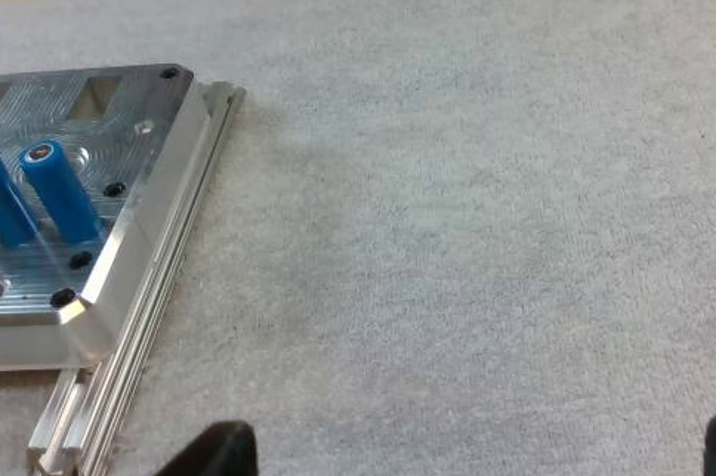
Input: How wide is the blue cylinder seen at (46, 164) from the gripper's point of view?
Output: ~1.7 centimeters
